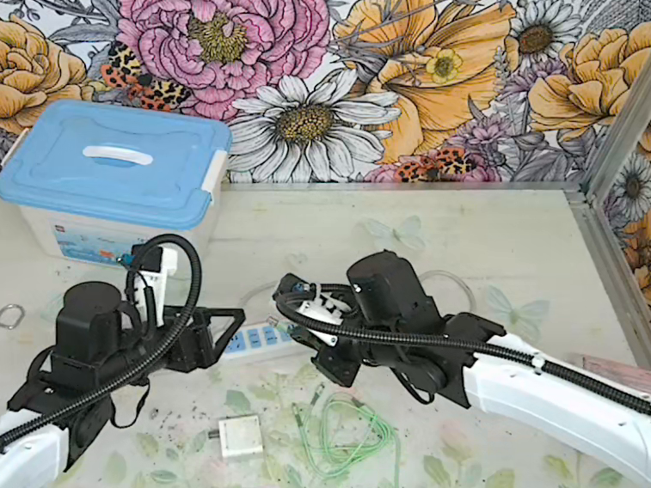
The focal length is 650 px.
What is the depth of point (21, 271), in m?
1.11
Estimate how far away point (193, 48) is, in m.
1.06
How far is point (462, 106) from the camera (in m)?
1.15
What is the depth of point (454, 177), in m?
1.28
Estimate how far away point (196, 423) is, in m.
0.94
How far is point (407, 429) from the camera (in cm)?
93.4
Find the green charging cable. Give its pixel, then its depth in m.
(339, 433), 0.928 m
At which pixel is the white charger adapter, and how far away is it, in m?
(240, 436), 0.891 m
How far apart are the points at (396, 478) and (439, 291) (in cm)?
33.0
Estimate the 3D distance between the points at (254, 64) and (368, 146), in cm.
27.5
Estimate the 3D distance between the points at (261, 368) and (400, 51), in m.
0.56
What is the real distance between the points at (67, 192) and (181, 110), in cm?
27.4
